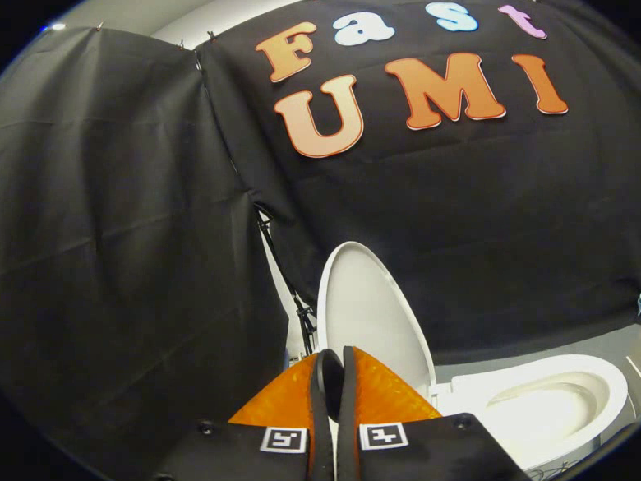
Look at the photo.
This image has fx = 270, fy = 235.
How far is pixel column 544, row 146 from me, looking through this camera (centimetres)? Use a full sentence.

The z-distance from the camera to pixel column 544, row 146 is 64.2 cm.

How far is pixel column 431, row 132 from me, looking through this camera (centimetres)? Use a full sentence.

The z-distance from the camera to pixel column 431, row 132 is 77.9 cm.

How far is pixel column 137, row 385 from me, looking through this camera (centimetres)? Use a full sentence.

The z-distance from the camera to pixel column 137, row 385 is 50.1 cm.

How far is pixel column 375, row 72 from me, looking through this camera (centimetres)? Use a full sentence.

The z-distance from the camera to pixel column 375, row 72 is 77.9 cm.

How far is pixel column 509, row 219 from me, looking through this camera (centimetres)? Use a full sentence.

The z-distance from the camera to pixel column 509, row 219 is 76.2 cm.

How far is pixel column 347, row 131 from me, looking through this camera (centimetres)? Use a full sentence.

The z-distance from the camera to pixel column 347, row 131 is 88.0 cm.

